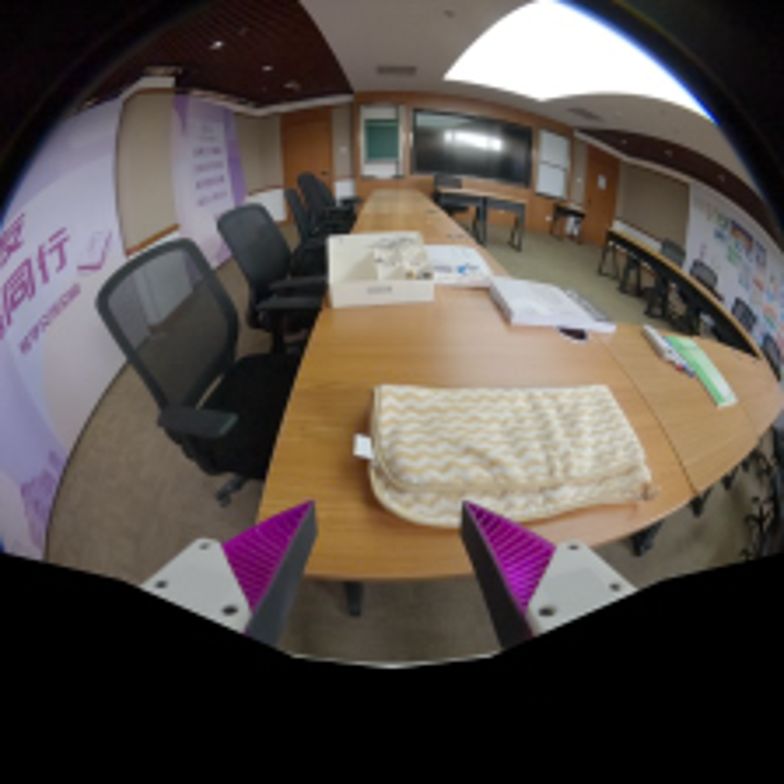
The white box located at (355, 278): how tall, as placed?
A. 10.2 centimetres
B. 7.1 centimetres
A.
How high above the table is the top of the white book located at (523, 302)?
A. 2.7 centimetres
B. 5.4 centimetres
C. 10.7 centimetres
A.
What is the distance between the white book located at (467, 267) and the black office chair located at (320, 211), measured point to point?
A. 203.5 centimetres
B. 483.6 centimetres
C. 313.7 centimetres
A.
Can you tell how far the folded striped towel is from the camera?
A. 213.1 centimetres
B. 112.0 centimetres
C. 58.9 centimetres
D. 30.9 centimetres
D.
